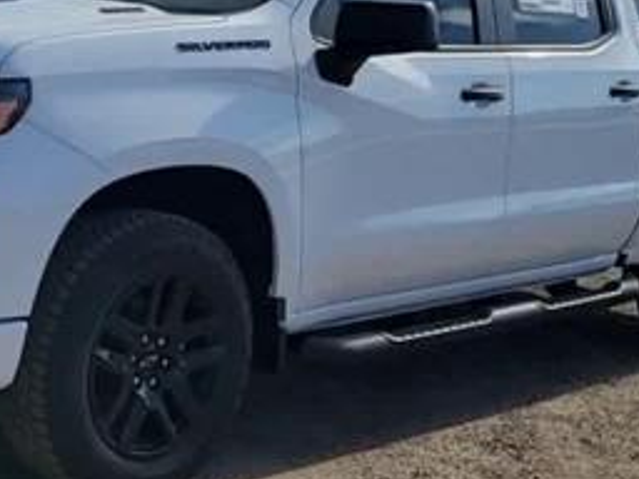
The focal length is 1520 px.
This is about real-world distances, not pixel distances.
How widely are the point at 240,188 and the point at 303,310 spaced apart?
531mm

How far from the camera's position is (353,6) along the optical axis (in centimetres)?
484

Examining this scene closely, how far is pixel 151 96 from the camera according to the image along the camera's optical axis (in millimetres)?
4409

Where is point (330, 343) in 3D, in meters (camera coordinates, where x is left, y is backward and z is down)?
(-0.04, -5.12, 0.35)

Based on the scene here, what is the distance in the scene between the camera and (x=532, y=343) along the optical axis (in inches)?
292

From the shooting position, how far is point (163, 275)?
4.52m

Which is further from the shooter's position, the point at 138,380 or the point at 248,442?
the point at 248,442

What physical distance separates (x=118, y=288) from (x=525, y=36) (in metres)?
2.31

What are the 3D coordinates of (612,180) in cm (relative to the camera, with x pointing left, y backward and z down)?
(-121, -641, -25)

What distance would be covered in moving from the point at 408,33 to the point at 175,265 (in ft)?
3.44

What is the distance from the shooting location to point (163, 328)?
4604 millimetres

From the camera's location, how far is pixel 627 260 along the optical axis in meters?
6.78

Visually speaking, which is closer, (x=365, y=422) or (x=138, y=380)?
(x=138, y=380)

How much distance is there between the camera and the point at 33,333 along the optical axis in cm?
421

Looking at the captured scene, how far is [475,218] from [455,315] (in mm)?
384

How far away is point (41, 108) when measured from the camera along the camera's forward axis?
4.11 metres

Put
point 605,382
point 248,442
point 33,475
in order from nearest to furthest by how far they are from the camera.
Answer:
point 33,475 → point 248,442 → point 605,382

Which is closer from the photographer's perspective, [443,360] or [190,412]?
[190,412]

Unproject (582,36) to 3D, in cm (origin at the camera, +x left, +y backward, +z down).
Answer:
(-108, -633, -84)

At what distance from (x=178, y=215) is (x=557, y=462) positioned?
5.62 ft

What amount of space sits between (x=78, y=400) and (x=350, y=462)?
50.2 inches

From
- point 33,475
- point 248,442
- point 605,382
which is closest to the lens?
point 33,475

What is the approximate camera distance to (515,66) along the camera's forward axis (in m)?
5.79
